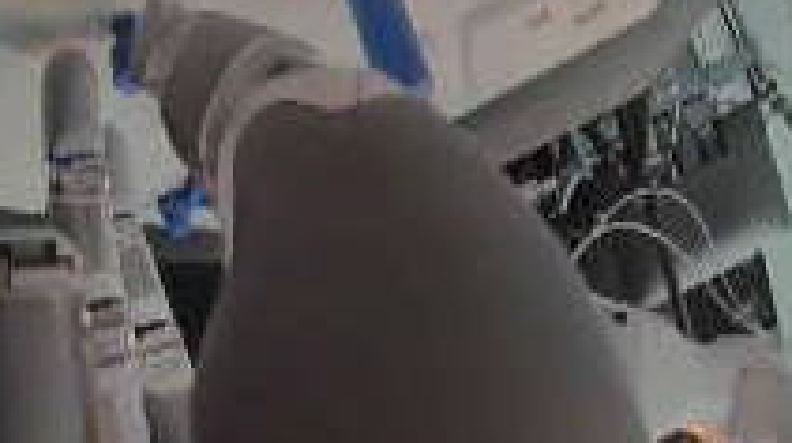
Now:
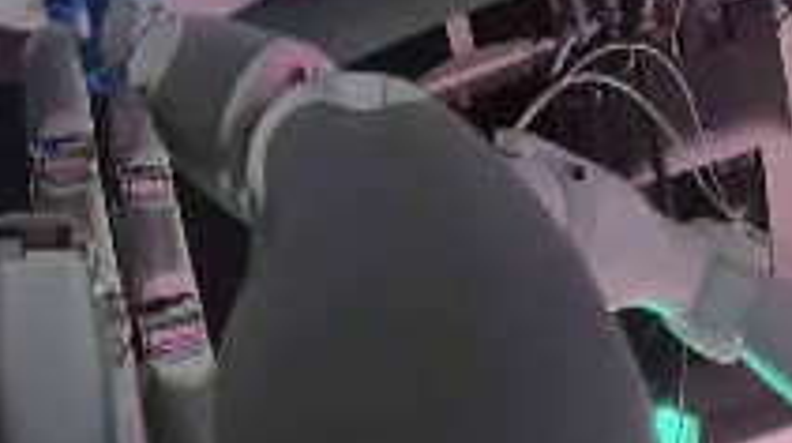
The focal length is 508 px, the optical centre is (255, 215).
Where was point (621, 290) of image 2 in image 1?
[660, 416]
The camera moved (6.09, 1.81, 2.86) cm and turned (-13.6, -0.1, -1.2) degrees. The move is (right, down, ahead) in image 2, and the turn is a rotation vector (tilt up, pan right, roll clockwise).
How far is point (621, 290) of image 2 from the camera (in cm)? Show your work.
Same point in image 1: (660, 416)
Lens distortion: too large to triangulate
Depth ≈ 37.5 cm
